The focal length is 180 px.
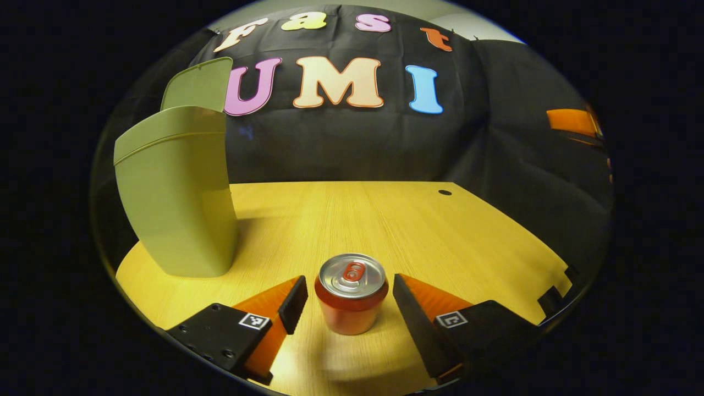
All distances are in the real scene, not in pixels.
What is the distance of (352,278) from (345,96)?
685 mm

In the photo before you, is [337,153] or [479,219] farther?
[337,153]

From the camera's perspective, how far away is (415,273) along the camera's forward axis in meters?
0.264

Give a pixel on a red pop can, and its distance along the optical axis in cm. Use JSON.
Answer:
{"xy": [351, 308], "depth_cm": 11.0}

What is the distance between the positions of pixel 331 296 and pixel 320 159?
633 mm

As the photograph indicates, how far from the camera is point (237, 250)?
0.287m

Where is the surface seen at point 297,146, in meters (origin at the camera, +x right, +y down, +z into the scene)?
(-0.211, -0.249, 0.635)

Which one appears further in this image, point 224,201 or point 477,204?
point 477,204

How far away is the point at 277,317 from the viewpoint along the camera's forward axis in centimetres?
7.5

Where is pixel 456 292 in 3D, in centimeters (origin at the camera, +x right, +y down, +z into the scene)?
(17.1, 16.7, 21.0)

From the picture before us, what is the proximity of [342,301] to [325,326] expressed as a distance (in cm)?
11.4

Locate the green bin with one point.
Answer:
(176, 203)

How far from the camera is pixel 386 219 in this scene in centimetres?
44.0

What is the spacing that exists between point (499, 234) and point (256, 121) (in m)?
0.938

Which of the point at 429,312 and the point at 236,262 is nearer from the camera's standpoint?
the point at 429,312

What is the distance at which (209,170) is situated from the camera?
0.197 metres

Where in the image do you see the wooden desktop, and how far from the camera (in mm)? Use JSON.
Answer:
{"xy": [385, 220], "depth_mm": 433}

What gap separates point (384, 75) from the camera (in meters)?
0.528

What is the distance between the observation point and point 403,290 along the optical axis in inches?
4.46

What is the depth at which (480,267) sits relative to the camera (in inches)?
10.08
